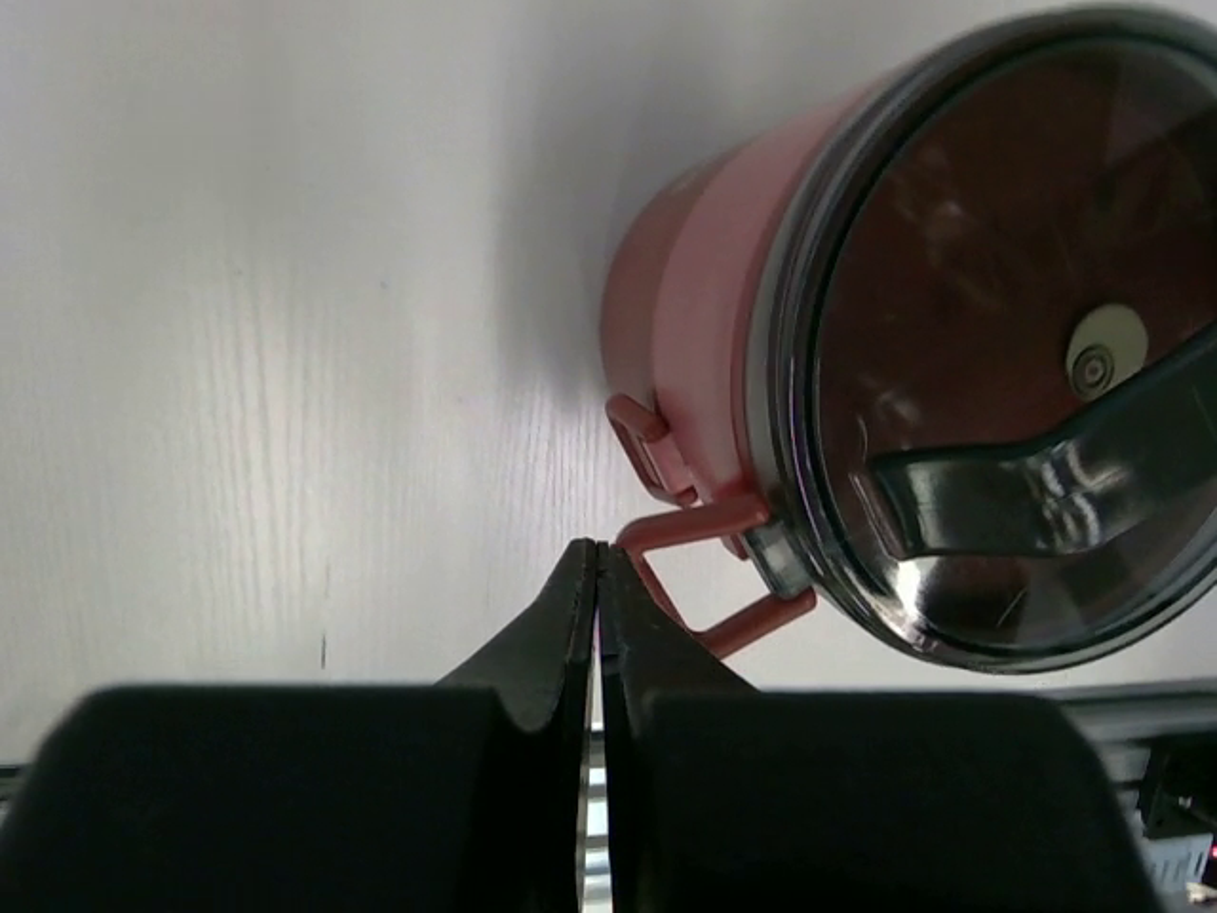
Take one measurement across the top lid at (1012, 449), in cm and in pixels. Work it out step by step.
Physical size ≈ 13.0 cm
Edge pixels: (1012, 59), (1012, 666)
Apparent size = 666 - 59 = 607 px
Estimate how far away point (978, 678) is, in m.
0.41
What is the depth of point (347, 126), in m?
0.28
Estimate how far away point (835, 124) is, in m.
0.15
